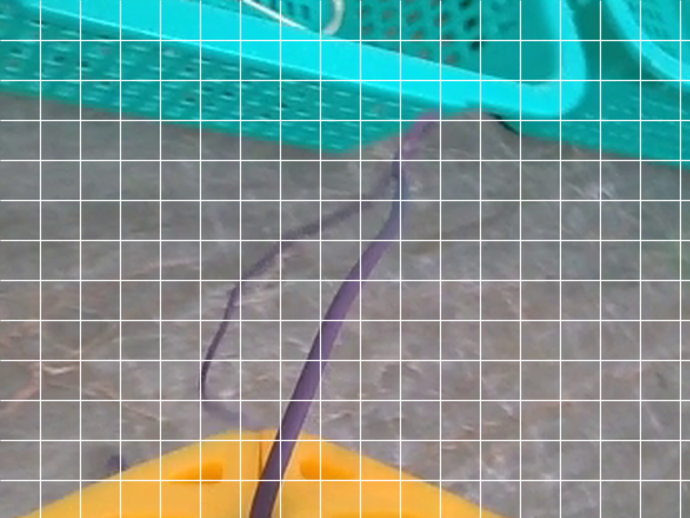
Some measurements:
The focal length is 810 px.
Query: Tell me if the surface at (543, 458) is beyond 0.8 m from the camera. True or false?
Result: false
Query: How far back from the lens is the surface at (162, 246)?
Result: 0.296 m
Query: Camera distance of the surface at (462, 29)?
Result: 0.327 m
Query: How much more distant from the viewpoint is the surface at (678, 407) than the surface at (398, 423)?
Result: 0.093 m
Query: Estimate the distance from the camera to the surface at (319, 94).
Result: 0.279 m
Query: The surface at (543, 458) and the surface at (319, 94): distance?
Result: 0.185 m
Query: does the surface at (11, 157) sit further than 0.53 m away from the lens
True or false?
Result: false
